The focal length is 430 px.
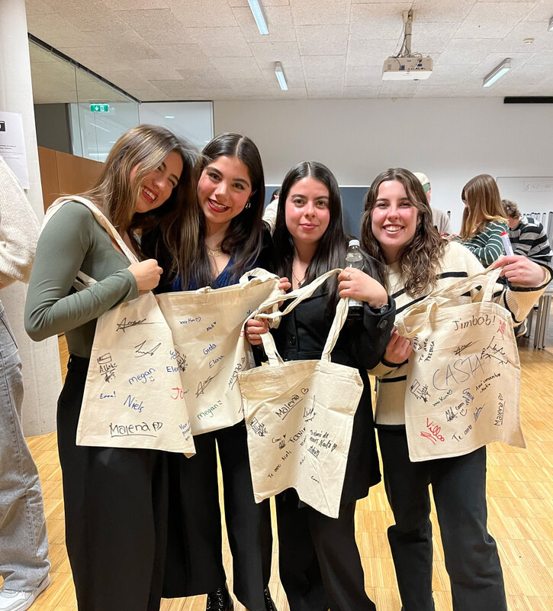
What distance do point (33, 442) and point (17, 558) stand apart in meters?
1.26

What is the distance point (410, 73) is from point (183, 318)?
176 inches

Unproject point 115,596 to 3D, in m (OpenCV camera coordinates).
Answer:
(-0.40, 0.73, 1.08)

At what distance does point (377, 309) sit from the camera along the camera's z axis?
1.08m

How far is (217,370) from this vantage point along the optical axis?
1186mm

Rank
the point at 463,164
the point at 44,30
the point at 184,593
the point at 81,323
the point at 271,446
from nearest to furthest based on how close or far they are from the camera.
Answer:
the point at 81,323, the point at 271,446, the point at 184,593, the point at 44,30, the point at 463,164

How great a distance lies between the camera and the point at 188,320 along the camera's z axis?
1.12 m

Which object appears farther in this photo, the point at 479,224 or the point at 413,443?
the point at 479,224

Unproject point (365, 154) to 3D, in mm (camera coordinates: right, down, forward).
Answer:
(1494, -2521, 7207)

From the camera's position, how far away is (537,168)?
23.2 feet

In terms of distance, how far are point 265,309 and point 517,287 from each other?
696 millimetres

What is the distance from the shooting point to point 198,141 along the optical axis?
7285mm

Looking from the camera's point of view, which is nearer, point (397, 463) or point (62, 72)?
point (397, 463)

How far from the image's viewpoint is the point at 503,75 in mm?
5793

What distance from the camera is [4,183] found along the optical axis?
1.27 m

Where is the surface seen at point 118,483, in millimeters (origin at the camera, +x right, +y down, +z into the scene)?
(-378, 425, 1032)

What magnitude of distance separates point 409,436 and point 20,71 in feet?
9.60

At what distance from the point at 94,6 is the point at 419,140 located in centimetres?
513

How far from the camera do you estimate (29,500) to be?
153 centimetres

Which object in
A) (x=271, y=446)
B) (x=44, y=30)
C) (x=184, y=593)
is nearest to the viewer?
(x=271, y=446)

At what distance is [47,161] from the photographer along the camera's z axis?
4641 millimetres

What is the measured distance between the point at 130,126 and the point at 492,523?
699cm
